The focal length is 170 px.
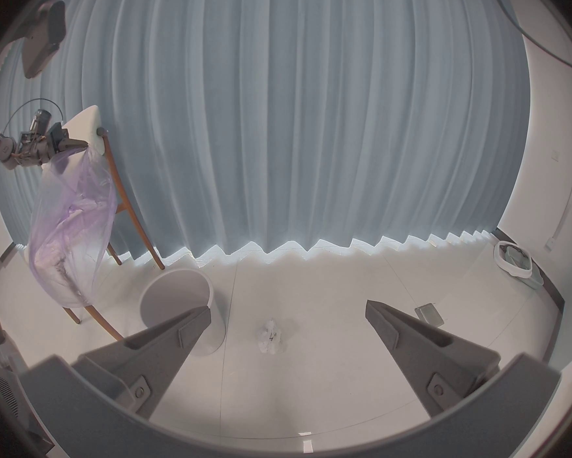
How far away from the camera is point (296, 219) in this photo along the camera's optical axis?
808 mm

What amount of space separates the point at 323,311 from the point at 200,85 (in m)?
0.90

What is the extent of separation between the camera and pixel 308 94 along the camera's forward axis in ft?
1.64

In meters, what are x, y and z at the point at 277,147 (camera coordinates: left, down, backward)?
(0.031, -0.302, -0.587)

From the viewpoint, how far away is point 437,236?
862 mm

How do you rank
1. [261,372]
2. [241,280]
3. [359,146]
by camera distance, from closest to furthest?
[261,372] → [359,146] → [241,280]

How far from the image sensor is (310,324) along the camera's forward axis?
0.56 metres

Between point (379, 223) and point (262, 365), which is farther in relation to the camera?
point (379, 223)

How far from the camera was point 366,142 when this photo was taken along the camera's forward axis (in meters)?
0.56

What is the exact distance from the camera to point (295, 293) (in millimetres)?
664

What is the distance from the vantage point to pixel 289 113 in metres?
0.53

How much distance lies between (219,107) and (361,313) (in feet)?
2.98

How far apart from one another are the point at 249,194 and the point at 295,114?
0.38 metres

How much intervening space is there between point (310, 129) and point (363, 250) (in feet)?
2.13

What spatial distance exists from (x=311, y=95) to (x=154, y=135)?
638 millimetres

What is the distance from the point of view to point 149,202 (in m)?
0.63

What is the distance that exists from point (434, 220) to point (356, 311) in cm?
71.7

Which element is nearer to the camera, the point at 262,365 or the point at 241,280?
the point at 262,365

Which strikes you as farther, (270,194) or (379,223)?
(379,223)

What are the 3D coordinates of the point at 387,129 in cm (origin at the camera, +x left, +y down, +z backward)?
(-39.9, -39.1, -54.1)

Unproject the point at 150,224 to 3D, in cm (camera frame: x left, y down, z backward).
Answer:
(63.9, -1.9, -66.9)

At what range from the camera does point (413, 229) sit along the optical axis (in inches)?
32.13

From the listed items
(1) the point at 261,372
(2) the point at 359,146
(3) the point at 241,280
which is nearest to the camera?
(1) the point at 261,372
